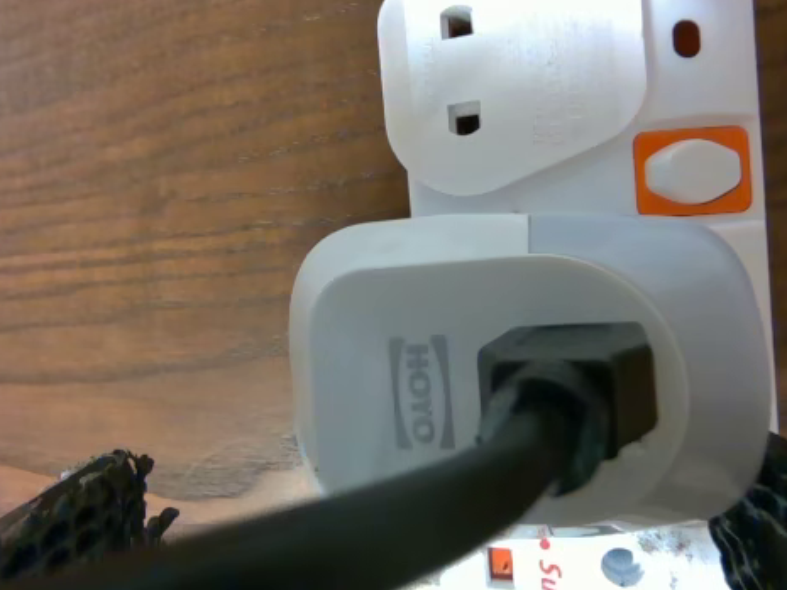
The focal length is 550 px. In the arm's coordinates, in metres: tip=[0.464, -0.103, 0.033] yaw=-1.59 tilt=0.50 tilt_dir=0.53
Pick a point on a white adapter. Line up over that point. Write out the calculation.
White adapter: pixel (418, 286)
Spot straight below the gripper: (445, 421)
Offset right in the image ~ 0.007 m, ignoring height (the point only appears left of the landing spot because of the viewpoint)
Offset up in the image ~ 0.034 m
Image right, in the arm's axes = (cos(yaw), sin(yaw)) = (cos(-1.59), sin(-1.59)) = (-0.019, -1.000)
Image up, in the arm's axes = (-sin(yaw), cos(yaw)) = (1.000, -0.019)
Move = offset right * image right + offset up * image up = 0.007 * (-0.019, -1.000) + 0.034 * (1.000, -0.019) = (0.034, -0.008) m
Target = tip + move = (0.464, -0.103) + (0.034, -0.008) = (0.498, -0.111) m
Length of the move = sqrt(0.034**2 + (-0.008)**2) = 0.035 m
Already lined up (within 0.02 m)? 0.035 >= 0.02, so no
